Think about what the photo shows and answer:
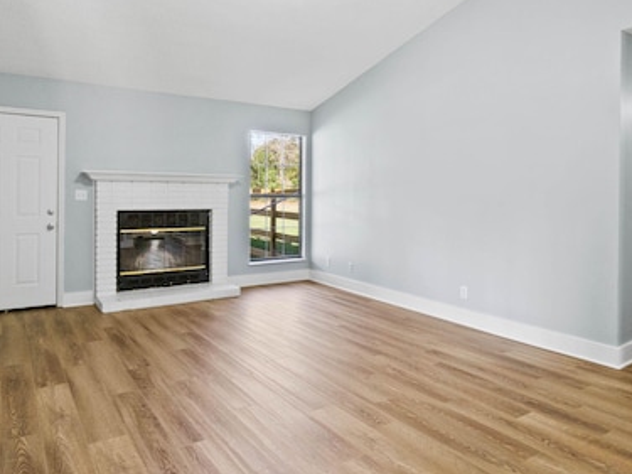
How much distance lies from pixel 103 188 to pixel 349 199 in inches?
116

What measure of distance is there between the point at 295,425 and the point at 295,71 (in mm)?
4311

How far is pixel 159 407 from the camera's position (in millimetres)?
2956

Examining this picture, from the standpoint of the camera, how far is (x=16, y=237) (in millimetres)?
5266

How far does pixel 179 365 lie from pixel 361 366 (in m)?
1.35

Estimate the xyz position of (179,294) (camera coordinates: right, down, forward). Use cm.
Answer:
(-160, 67, 583)

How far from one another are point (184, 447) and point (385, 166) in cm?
398

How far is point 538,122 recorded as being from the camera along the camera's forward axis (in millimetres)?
3992

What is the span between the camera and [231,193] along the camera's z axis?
6.59 metres

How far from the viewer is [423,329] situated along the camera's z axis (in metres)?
4.57

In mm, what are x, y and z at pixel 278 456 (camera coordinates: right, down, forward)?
(-173, 1054, 2401)

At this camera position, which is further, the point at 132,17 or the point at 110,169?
the point at 110,169

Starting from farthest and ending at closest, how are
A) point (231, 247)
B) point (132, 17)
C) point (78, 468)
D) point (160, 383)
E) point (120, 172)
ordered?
point (231, 247) > point (120, 172) > point (132, 17) > point (160, 383) > point (78, 468)

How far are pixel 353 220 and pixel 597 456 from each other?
4225 millimetres

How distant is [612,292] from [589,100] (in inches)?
58.5

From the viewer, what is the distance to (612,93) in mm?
3496

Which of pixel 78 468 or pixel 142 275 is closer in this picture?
pixel 78 468

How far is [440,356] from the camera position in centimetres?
382

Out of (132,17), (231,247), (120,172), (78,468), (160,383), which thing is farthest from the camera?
(231,247)

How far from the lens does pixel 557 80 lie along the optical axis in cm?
384

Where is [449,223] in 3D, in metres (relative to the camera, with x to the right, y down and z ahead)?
(1.36, -0.14, 4.86)

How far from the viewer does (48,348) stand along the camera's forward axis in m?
4.10

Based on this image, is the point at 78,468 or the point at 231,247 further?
the point at 231,247
